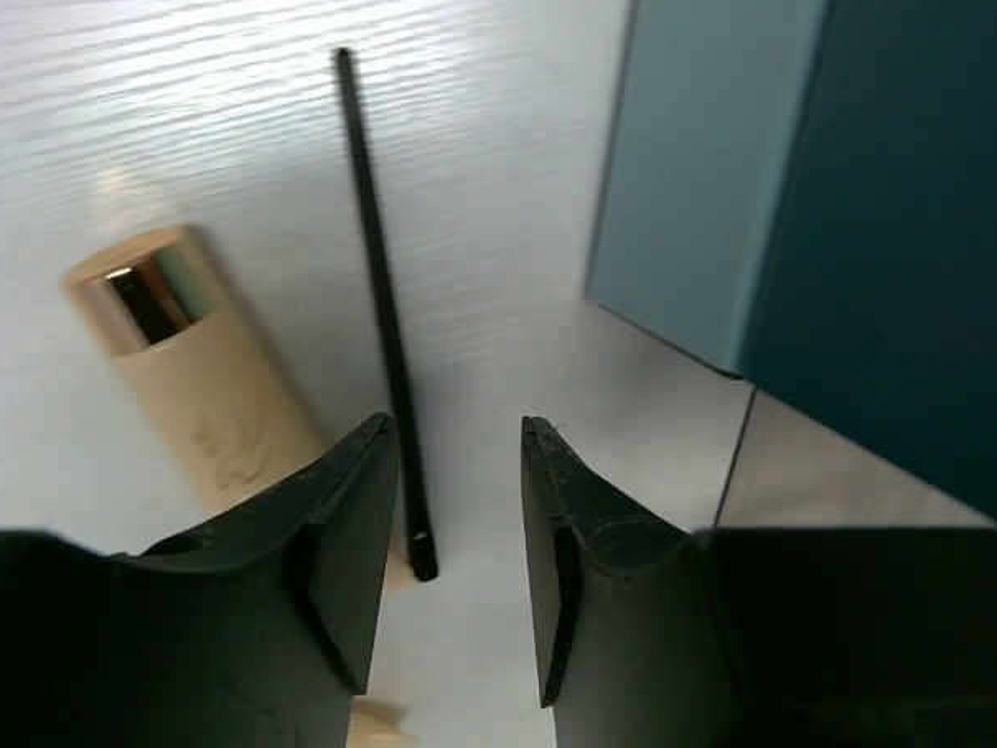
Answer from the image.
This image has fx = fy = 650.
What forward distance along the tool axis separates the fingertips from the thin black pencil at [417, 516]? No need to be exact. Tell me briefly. 20 millimetres more.
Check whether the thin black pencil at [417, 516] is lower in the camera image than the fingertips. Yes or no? Yes.
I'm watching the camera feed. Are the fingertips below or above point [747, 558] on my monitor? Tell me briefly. In the photo, the fingertips are above point [747, 558].
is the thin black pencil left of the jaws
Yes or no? Yes.
